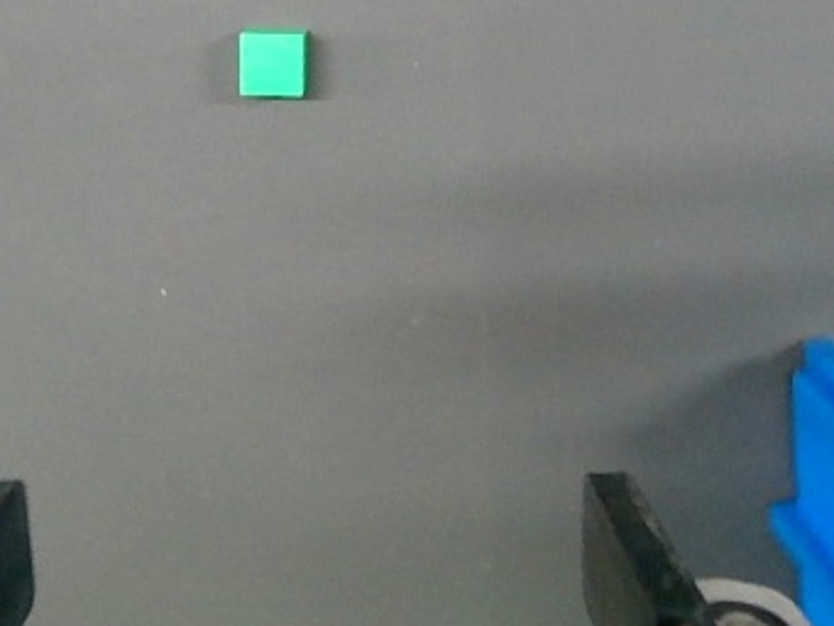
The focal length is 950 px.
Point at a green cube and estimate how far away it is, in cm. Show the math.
Location: (272, 55)
Edge pixels: (273, 30), (273, 96)
Size in pixels = 96 - 30 = 66 px
Physical size: about 3.7 cm
Depth = focal length * physical size / size in pixels = 950 * 3.7 / 66 = 53.3 cm
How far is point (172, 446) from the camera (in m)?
0.62
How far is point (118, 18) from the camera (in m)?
0.55
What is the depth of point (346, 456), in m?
0.62
